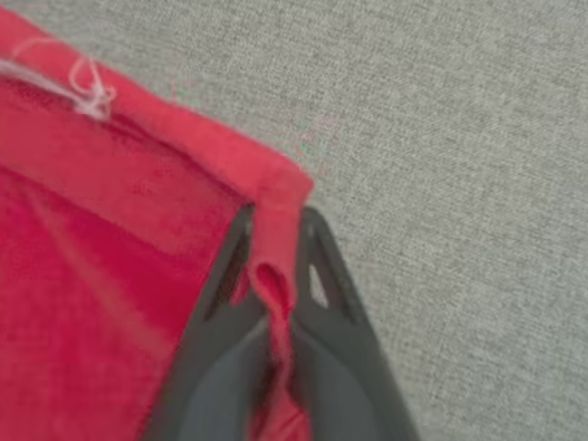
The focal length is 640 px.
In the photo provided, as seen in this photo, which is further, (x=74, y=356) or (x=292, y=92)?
(x=292, y=92)

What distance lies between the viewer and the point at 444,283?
0.172 meters

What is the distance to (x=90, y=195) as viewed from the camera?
0.544ft

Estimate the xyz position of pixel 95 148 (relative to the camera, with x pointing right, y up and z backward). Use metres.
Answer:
(-0.054, 0.019, -0.167)

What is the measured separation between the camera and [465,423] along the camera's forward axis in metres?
0.166

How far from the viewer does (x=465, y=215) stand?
0.579ft

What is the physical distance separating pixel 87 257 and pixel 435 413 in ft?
0.318

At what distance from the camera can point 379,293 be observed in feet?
0.559

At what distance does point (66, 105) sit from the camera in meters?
0.167

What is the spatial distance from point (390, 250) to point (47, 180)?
0.094 m

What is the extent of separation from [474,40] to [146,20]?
0.098m

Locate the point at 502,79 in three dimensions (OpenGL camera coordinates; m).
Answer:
(0.061, 0.041, -0.187)

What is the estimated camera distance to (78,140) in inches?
6.61

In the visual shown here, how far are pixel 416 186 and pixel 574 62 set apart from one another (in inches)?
2.51

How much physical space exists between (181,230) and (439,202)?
70mm

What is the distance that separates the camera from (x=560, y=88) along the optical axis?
188mm

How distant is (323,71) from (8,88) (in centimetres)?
8.9

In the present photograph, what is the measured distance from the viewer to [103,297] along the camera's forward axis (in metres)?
0.163

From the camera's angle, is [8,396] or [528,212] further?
[528,212]

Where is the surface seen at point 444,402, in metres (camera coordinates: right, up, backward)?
(0.037, -0.046, -0.166)
